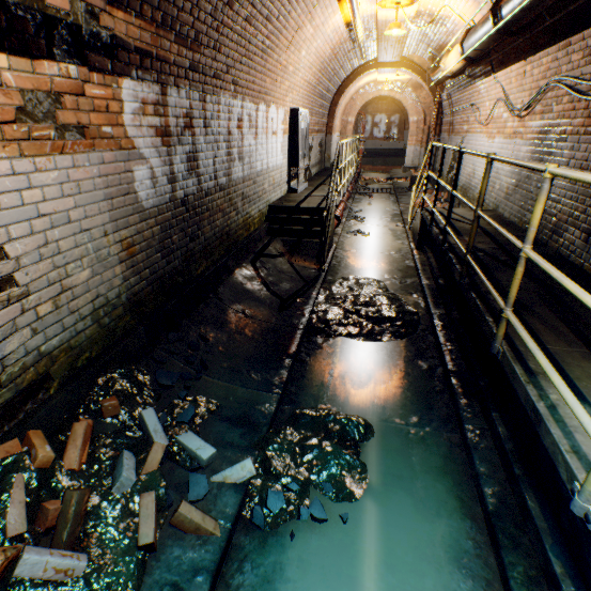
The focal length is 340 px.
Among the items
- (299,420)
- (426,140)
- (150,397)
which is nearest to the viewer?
(150,397)

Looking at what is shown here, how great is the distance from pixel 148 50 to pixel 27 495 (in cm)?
351

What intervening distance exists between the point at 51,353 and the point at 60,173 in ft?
4.19

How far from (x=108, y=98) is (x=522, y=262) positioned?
3.30 metres

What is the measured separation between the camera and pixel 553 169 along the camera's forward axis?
2.02m

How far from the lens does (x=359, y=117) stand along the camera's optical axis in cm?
3255

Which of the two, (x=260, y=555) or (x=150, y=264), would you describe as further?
(x=150, y=264)

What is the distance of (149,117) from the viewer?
3204 mm

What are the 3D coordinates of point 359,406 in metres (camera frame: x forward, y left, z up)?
(3.35, -0.63, -1.09)

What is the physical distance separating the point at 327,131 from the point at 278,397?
1394 centimetres

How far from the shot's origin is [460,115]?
34.1 ft

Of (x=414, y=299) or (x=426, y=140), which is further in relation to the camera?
(x=426, y=140)

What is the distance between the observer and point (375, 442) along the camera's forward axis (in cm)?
296

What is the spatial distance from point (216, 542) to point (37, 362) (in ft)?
5.56

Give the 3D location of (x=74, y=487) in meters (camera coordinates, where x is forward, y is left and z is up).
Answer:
(2.07, 1.36, -1.18)

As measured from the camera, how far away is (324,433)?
299 cm

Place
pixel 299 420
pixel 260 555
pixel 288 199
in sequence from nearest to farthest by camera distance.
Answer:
pixel 260 555, pixel 299 420, pixel 288 199

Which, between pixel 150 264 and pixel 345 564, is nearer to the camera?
pixel 345 564

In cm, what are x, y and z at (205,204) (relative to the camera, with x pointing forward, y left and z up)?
(454, 120, 121)

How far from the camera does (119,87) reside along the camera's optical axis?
2.78 metres

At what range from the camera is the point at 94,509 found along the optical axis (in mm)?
2070

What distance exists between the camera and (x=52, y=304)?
2419 mm

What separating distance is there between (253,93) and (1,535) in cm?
611
